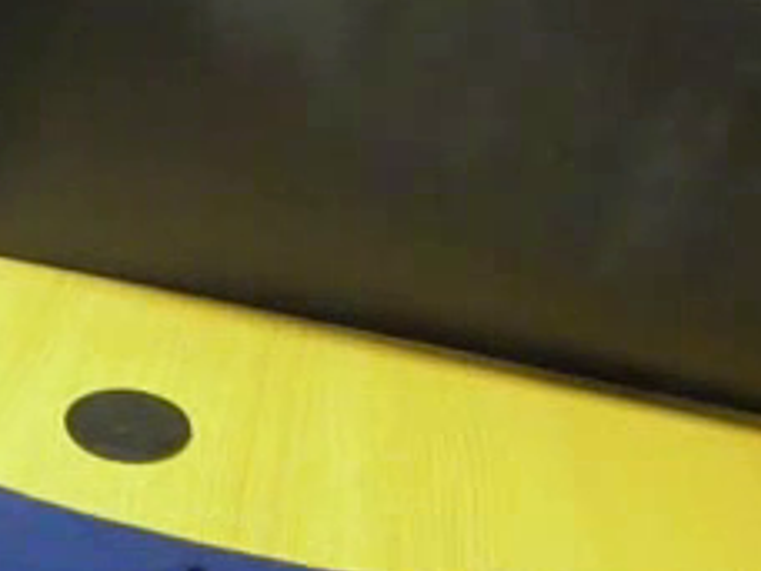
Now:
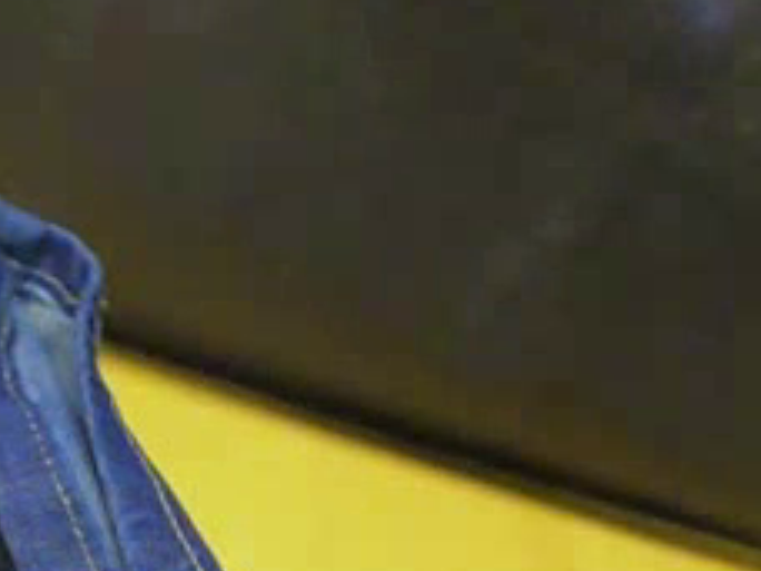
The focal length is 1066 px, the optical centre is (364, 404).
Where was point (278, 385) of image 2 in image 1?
[511, 349]
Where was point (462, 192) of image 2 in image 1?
[662, 168]
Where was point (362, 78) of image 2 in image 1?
[571, 82]
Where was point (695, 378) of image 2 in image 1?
out of view
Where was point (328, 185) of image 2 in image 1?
[553, 174]
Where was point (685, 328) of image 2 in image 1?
out of view
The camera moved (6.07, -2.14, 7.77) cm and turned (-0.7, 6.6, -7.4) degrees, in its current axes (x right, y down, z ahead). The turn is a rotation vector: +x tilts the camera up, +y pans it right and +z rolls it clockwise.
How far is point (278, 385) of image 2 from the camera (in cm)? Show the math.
Same point in image 1: (511, 349)
Lens distortion: too large to triangulate
Depth ≈ 47.6 cm
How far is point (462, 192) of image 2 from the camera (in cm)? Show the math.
Same point in image 1: (662, 168)
Lens distortion: too large to triangulate
Depth ≈ 40.8 cm
